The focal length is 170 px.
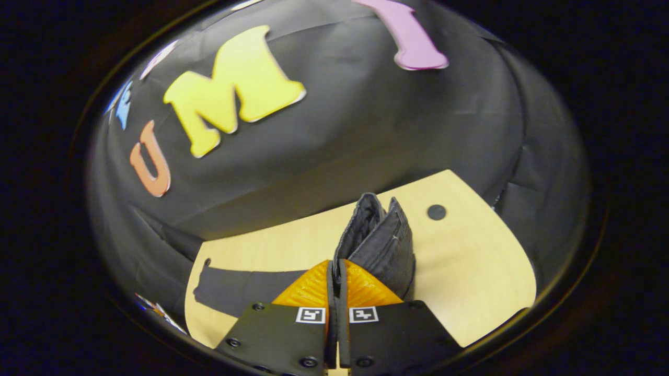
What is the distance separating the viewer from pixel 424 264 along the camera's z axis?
27.7 cm

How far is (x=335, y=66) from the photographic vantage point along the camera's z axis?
0.25 metres

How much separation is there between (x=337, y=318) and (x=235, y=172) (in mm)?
438

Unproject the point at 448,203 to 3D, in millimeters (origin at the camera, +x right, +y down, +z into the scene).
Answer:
(297, 33, 370)

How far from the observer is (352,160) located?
0.40 metres

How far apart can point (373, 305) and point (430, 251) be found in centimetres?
29.4

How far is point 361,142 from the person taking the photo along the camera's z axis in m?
0.37

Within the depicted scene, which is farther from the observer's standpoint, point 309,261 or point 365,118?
point 309,261

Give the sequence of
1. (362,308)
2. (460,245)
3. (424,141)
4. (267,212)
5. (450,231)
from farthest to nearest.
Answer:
(267,212), (424,141), (450,231), (460,245), (362,308)

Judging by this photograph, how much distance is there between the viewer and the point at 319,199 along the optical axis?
48.6 centimetres

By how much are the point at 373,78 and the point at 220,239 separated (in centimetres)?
86.7

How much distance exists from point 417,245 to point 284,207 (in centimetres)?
38.6

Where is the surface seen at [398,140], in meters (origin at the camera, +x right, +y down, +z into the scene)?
(0.154, -0.145, 0.376)

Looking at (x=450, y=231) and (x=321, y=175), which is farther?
(x=321, y=175)

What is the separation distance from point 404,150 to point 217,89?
20.10 inches

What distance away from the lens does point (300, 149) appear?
14.17 inches

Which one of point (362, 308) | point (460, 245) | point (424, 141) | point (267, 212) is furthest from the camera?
point (267, 212)

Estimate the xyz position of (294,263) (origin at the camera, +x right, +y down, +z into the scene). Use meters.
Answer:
(-0.109, 0.215, 0.402)

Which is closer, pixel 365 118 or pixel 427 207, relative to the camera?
pixel 365 118

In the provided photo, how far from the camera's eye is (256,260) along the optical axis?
45.1cm

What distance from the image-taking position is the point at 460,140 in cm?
38.3

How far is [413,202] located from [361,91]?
340 mm

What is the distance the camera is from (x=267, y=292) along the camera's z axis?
33.0 centimetres
